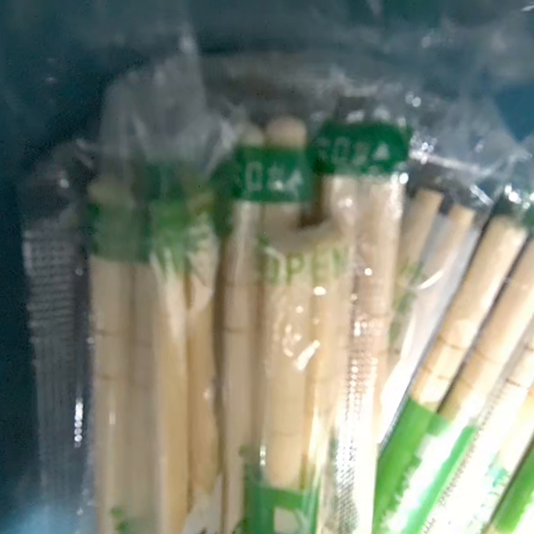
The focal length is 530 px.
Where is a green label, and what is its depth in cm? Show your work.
Location: (354, 147)
Edges: (310, 148), (408, 150)
Size in the image = √((408 − 310)² + (150 − 148)²) = 98 px
Physical size ≈ 1.2 cm
Distance = focal length × physical size ÷ size in the image = 530 × 1.2 ÷ 98 = 6.5 cm
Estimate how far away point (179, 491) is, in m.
0.074
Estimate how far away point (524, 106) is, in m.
0.067
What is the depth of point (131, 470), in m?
0.074
